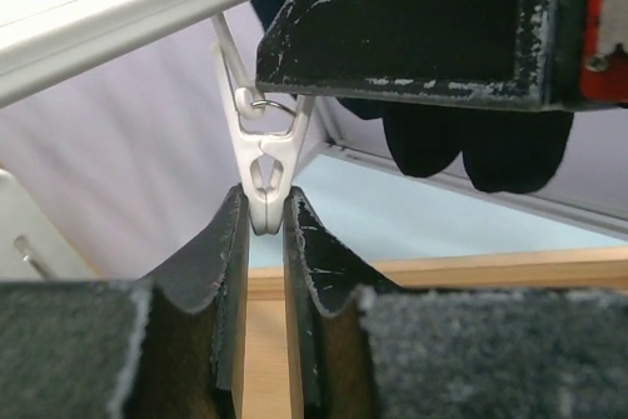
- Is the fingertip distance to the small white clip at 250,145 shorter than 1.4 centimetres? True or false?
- false
